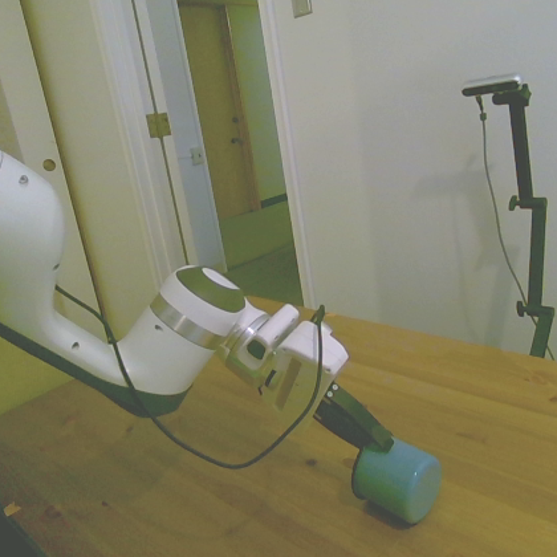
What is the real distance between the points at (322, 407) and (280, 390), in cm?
6.0
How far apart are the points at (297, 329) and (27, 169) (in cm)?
32.3
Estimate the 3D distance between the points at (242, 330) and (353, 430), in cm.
18.8
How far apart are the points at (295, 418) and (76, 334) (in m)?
0.305
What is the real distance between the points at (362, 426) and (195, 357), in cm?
21.4
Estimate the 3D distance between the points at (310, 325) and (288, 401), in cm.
13.1
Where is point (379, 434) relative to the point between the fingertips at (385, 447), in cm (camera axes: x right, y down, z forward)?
-0.8, -2.2, -1.4
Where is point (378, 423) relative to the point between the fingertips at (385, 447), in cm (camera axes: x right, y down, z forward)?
-0.9, -3.2, -0.8
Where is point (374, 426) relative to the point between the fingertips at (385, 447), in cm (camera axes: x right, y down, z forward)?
-1.4, -3.0, -1.1
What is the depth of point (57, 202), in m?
0.468
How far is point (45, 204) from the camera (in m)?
0.451
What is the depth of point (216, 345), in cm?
60.3
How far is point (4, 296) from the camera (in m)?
0.454
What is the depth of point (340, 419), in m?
0.663
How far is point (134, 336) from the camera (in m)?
0.585
